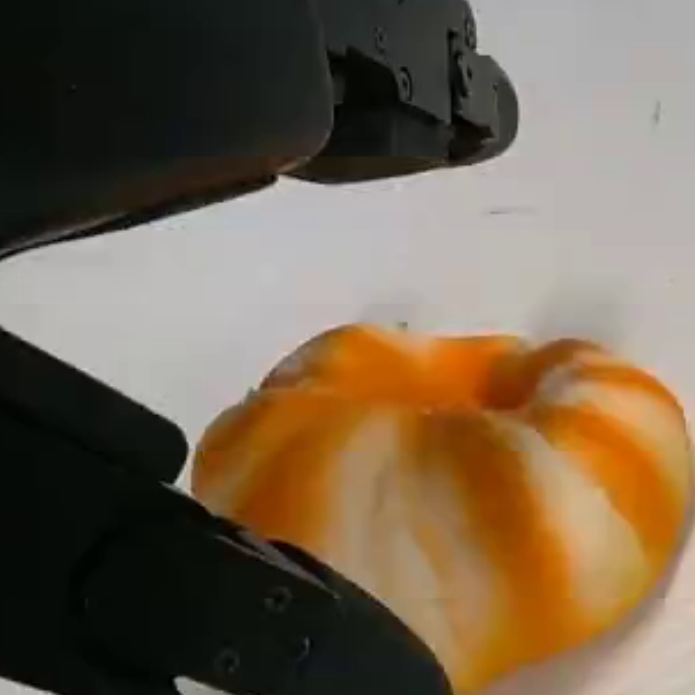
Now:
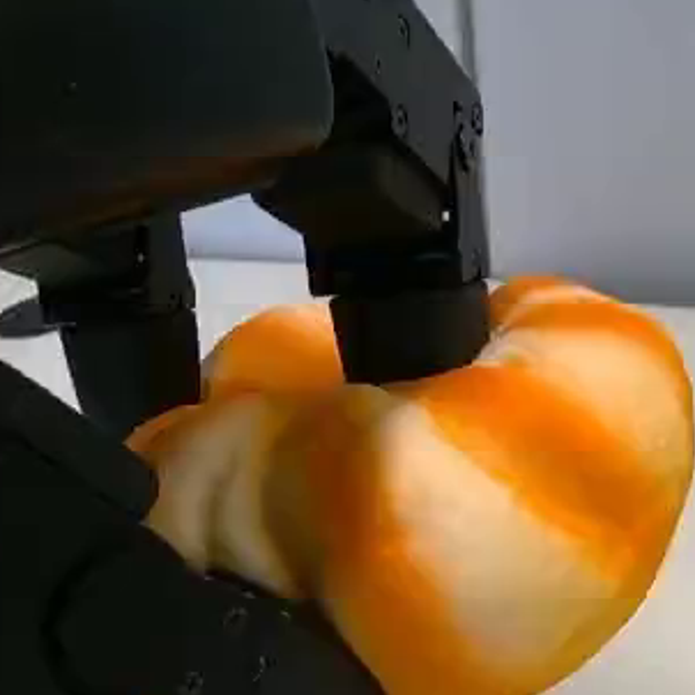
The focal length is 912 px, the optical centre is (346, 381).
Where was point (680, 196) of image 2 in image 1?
out of view
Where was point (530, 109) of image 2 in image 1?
out of view
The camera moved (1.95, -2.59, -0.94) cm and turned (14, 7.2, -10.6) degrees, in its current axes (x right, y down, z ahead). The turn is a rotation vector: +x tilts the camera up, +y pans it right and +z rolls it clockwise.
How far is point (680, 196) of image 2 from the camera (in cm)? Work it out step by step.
In image 1: out of view, so can't triangulate
Depth by eye ≈ 41.9 cm
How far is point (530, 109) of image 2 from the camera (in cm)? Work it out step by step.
In image 1: out of view, so can't triangulate
Depth by eye ≈ 42.4 cm
